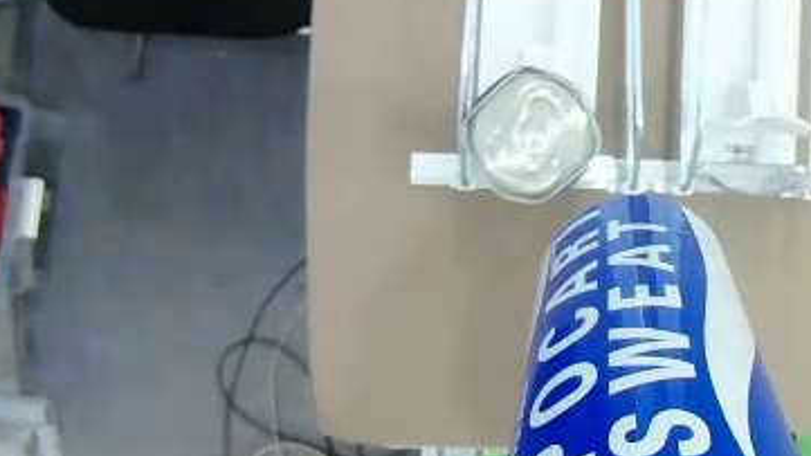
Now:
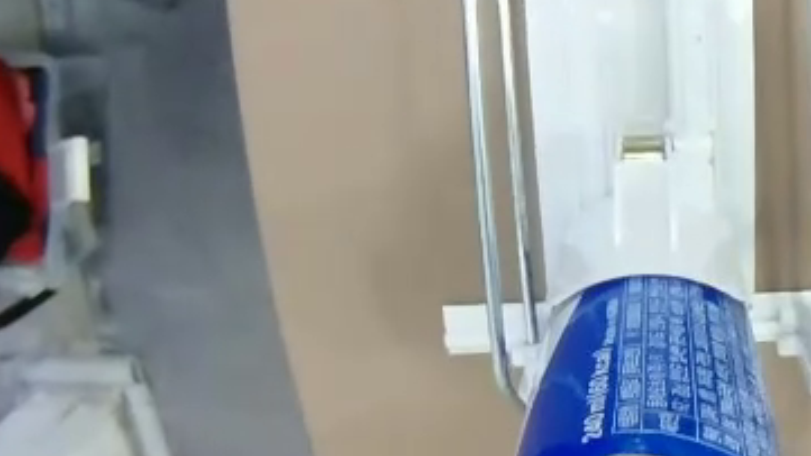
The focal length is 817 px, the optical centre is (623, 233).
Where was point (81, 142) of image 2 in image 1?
[39, 184]
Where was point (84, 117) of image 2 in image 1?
[41, 165]
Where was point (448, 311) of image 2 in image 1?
[417, 157]
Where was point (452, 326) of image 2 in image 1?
[413, 165]
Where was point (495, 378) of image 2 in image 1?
[434, 201]
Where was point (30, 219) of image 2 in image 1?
out of view
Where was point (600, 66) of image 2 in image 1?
[516, 18]
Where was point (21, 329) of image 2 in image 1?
out of view
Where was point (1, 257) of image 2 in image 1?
out of view
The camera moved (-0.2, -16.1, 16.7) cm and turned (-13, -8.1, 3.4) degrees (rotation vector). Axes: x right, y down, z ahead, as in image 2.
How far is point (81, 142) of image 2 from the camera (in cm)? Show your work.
Match in image 1: (39, 184)
Lens distortion: too large to triangulate
Depth by eye ≈ 107.6 cm
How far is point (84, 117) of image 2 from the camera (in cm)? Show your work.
Match in image 1: (41, 165)
Lens distortion: too large to triangulate
Depth by eye ≈ 116.8 cm
